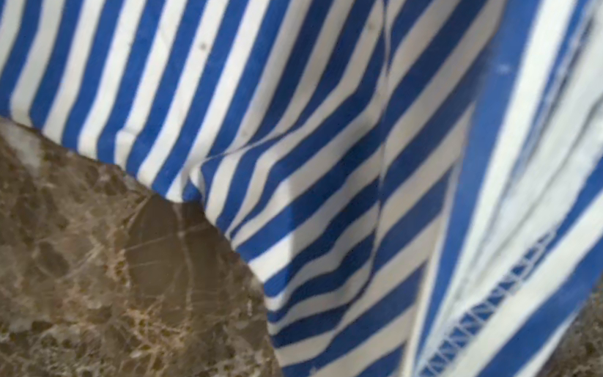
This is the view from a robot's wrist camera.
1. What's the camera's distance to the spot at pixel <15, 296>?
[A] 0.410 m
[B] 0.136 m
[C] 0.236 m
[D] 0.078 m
B
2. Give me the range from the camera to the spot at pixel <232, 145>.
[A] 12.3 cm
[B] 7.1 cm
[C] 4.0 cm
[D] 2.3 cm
A
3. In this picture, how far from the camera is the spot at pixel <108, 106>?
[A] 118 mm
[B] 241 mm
A
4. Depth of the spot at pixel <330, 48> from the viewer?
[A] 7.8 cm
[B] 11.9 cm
B
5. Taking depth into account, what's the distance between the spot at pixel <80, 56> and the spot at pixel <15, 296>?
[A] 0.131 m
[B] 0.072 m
B
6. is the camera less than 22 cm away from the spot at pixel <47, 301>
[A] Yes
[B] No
A
